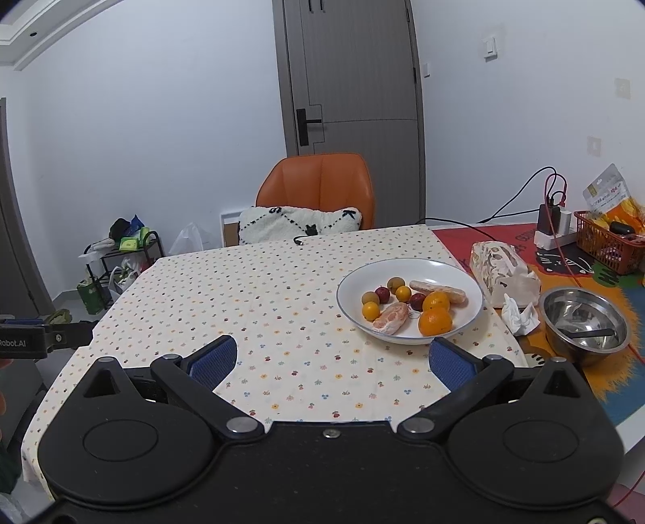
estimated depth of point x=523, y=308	398 mm.
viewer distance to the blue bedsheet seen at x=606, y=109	Not in this picture.
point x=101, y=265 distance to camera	1809 mm.
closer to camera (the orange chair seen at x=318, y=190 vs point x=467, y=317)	Point x=467, y=317.
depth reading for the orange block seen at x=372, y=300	Not visible.
